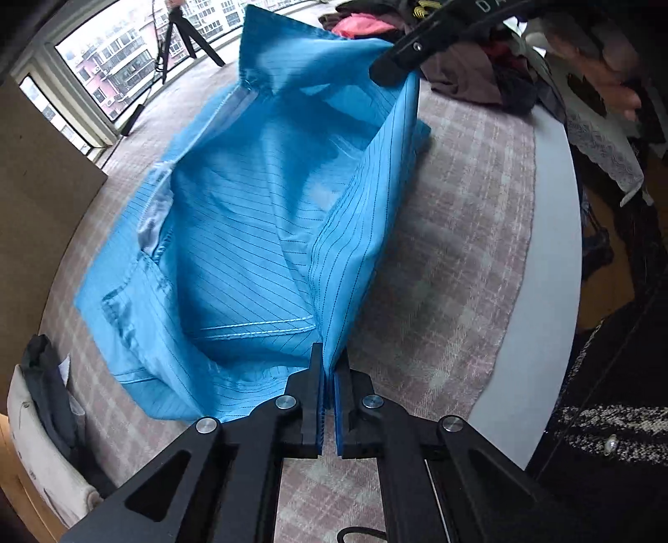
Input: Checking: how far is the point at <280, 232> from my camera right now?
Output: 0.161m from the camera.
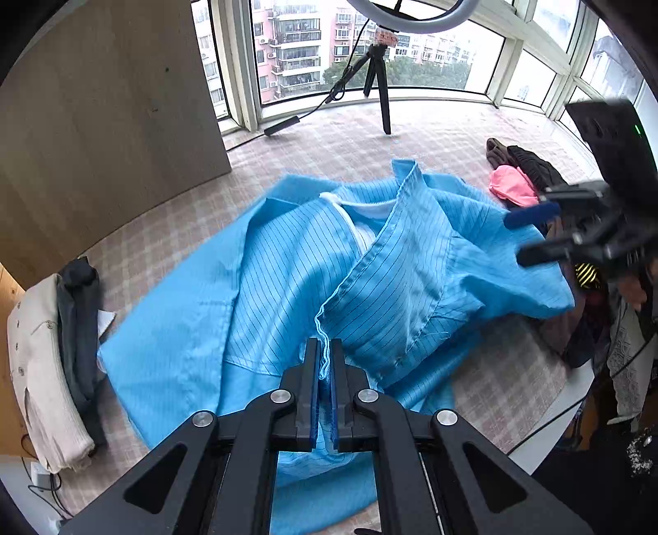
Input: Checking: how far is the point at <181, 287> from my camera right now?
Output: 0.215m from the camera.
